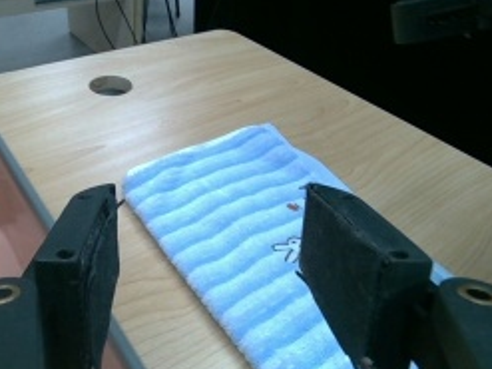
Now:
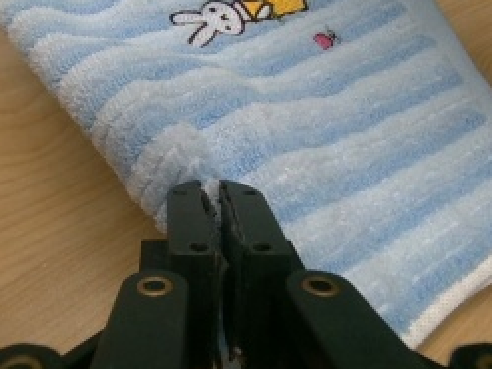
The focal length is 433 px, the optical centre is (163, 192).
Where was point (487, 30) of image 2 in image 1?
[486, 208]
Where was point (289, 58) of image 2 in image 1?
hidden
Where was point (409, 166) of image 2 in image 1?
hidden
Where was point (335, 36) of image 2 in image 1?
hidden
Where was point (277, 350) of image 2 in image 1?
on the gripper
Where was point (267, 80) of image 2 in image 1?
hidden
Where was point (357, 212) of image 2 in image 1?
hidden
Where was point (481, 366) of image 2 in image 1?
on the gripper
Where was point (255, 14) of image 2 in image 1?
hidden
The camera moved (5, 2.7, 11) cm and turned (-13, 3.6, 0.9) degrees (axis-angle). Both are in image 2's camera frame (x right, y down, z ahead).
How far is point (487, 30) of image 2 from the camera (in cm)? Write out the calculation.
In image 1: (486, 208)
Lens distortion: small
With the camera's turn undone = (486, 208) rotated by (13, -3.6, -0.9) degrees = (450, 105)
Parallax in y = 105 - 30 = 75 px
Pixels from centre = 105 - 192 = -87 px
Depth = (focal length * move down - pixels from centre * move ahead) / parallax = (433 * 2.7 - (-87) * 11) / 75 = (1169.1 - (-957)) / 75 = 2126.1 / 75 = 28.3 cm
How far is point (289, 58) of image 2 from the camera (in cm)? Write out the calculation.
In image 1: hidden, so can't triangulate
Depth: about 18.6 cm
